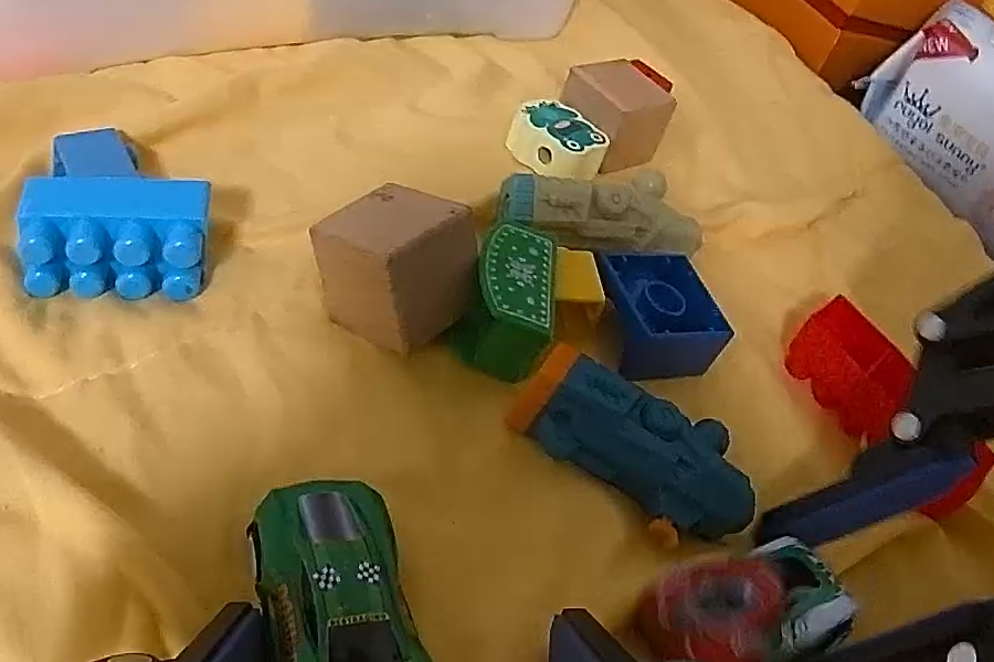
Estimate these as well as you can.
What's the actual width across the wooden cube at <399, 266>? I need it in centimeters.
About 4.3 cm
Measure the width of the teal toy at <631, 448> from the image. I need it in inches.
About 1.0 in
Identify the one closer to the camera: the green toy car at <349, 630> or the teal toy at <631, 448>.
The green toy car
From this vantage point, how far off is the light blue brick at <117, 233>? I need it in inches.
About 7.5 in
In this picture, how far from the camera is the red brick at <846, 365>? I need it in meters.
About 0.223 m
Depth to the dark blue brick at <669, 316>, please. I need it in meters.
About 0.219 m
